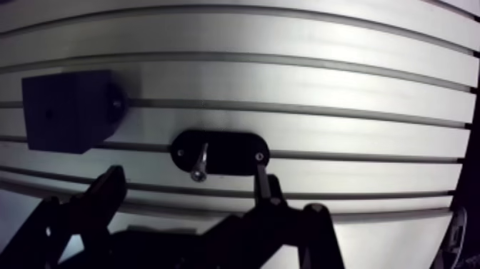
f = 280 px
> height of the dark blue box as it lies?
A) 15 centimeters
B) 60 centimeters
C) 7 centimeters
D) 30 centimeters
C
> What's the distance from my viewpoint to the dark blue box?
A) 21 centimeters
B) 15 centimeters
A
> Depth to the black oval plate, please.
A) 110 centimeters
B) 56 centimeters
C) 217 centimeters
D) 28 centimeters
D
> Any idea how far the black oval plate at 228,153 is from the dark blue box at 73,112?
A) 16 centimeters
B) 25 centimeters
A
